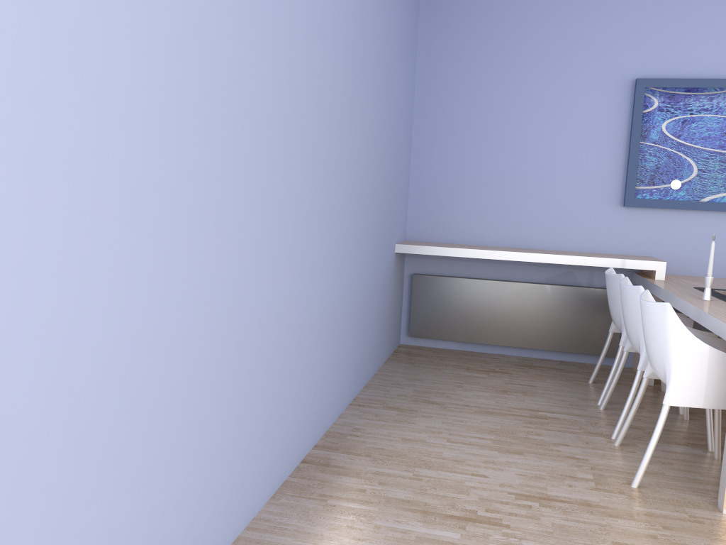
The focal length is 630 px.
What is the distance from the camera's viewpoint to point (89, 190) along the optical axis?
4.12 ft

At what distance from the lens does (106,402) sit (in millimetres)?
1361

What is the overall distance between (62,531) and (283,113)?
4.91 ft

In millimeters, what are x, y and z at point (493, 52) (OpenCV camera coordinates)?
(982, -1652, 4718)

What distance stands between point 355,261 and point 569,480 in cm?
152

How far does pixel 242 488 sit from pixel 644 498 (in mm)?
1622

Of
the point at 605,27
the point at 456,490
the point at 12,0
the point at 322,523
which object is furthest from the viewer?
the point at 605,27

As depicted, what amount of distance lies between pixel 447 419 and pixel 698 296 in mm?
1530

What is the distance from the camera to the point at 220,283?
6.09 feet

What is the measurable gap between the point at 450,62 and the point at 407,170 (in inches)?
34.9

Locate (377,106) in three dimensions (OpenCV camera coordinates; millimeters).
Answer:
(85, -968, 3677)

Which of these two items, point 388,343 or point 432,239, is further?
point 432,239

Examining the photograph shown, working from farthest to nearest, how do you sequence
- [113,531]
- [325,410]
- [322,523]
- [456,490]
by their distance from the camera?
[325,410], [456,490], [322,523], [113,531]

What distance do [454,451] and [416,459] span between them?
216mm

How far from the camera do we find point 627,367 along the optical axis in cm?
472

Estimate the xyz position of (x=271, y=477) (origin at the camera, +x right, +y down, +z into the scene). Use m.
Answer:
(-0.35, 0.78, 2.40)

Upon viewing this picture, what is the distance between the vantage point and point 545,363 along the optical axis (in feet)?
15.4

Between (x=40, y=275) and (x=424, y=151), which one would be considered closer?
(x=40, y=275)

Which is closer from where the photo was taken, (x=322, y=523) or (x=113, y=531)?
(x=113, y=531)

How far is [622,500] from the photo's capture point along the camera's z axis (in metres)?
2.53

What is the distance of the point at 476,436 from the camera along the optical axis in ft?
10.4

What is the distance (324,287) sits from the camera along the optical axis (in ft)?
9.51

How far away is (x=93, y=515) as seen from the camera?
135cm
